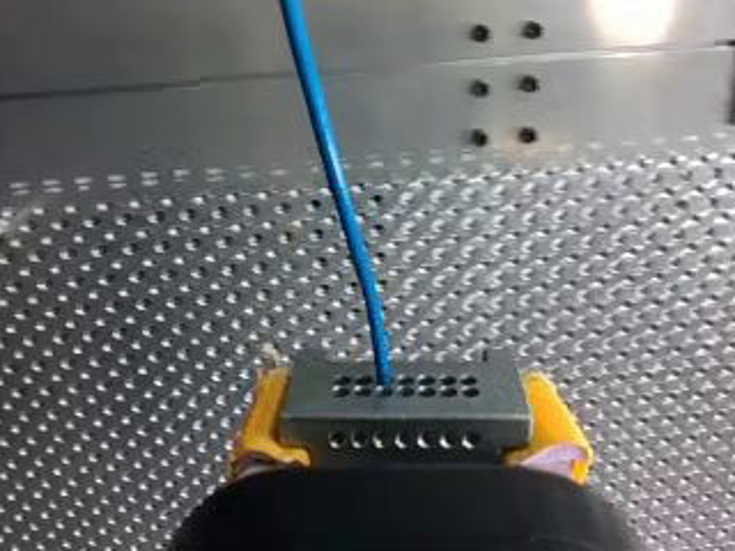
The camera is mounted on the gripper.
Could you work out the distance between the spot at pixel (586, 150) and the spot at pixel (207, 276)?
a) 48.1 centimeters
b) 7.5 centimeters
c) 25.9 centimeters
d) 14.0 centimeters
Answer: c
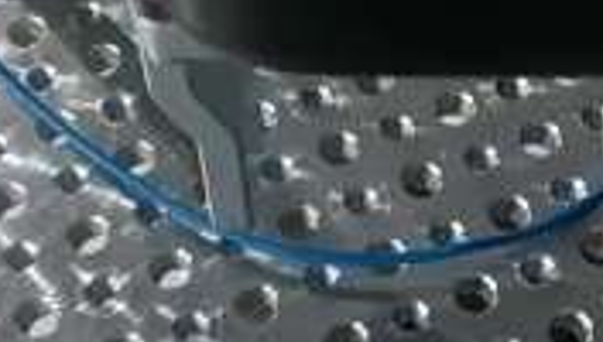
Could you work out the distance between the spot at pixel (32, 234) and the spot at pixel (382, 94)?
a) 4.0 centimeters
b) 11.8 centimeters
c) 5.7 centimeters
d) 8.2 centimeters
Answer: d
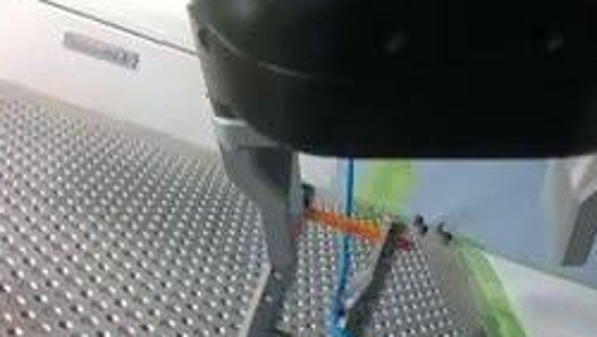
Could you work out the distance between the spot at pixel (488, 175) and the spot at pixel (445, 309)?
a) 24.2 centimeters
b) 45.7 centimeters
c) 163.4 centimeters
d) 86.4 centimeters
Answer: b
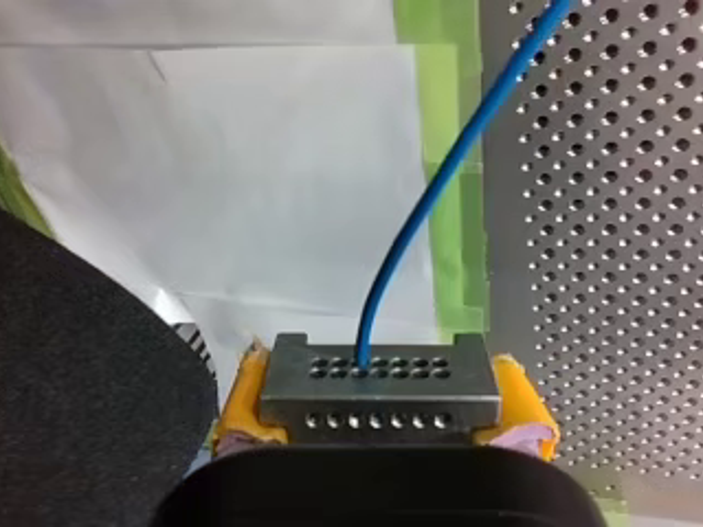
Could you work out the distance between the spot at pixel (236, 200) and the spot at pixel (695, 23)?
a) 35.1 centimeters
b) 57.7 centimeters
c) 21.3 centimeters
d) 13.0 centimeters
Answer: a
